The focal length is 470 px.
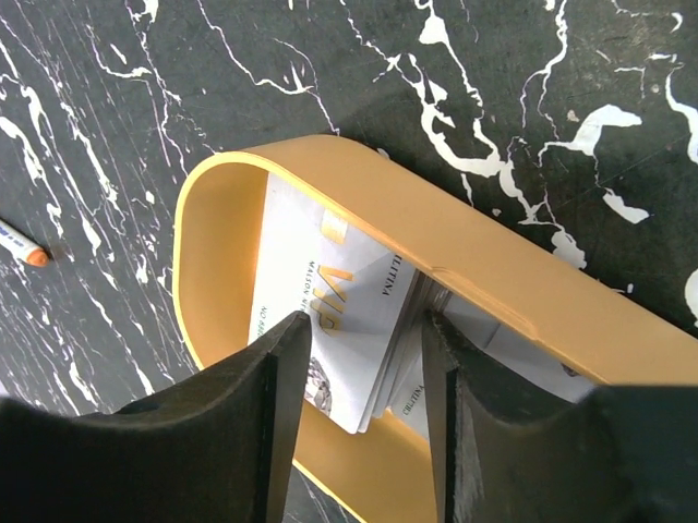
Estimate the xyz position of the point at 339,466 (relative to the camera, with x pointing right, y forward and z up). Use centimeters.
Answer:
(-0.3, 16.4, -7.1)

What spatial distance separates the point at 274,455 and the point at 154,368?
0.811ft

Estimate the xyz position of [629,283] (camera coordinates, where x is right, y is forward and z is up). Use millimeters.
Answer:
(73, 117, -6)

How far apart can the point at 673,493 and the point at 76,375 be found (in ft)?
1.539

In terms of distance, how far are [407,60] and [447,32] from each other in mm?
14

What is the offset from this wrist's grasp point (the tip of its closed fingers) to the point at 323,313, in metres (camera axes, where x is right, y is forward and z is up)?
(-0.012, 0.001, 0.003)

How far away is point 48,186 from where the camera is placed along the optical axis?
305 millimetres

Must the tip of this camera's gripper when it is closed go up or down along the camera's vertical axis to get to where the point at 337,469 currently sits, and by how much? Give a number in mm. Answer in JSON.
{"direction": "down", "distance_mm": 53}

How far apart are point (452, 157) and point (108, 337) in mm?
296

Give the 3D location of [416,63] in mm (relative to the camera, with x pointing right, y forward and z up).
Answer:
(19, 131, 55)

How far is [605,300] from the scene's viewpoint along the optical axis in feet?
0.347

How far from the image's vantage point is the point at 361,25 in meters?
0.137

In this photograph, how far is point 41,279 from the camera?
37.6cm

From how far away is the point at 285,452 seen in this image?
108mm

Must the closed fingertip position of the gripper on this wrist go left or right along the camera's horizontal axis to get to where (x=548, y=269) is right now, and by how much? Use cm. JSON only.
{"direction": "right", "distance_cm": 4.3}

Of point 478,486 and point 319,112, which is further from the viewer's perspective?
point 319,112

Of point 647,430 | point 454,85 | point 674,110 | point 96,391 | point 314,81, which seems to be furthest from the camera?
point 96,391

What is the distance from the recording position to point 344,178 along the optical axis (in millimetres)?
119

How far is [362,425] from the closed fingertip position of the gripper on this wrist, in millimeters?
41

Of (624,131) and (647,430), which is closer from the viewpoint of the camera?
(647,430)

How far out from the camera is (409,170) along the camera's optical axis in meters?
0.145

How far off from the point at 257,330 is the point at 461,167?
92 mm

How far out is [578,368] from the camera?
3.41 inches

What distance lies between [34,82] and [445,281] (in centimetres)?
27.1

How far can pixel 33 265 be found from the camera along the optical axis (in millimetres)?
376

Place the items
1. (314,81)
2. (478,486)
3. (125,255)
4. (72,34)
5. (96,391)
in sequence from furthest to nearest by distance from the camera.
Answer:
(96,391)
(125,255)
(72,34)
(314,81)
(478,486)
